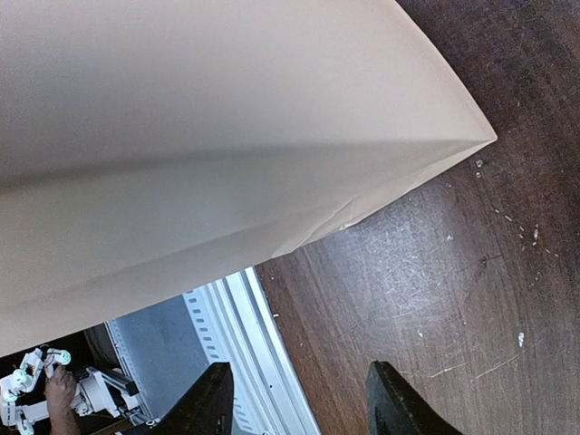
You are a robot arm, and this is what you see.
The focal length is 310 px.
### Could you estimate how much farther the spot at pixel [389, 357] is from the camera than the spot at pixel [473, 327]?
3.6 cm.

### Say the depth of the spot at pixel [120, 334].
52.6 cm.

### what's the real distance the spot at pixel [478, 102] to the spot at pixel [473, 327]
12.7 cm.

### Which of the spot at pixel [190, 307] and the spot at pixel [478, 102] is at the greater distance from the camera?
The spot at pixel [190, 307].

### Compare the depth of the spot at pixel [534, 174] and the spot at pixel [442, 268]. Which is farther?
The spot at pixel [442, 268].

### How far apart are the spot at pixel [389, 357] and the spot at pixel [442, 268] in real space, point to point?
7.5 cm.

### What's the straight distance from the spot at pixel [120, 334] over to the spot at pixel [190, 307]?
34.3 cm.

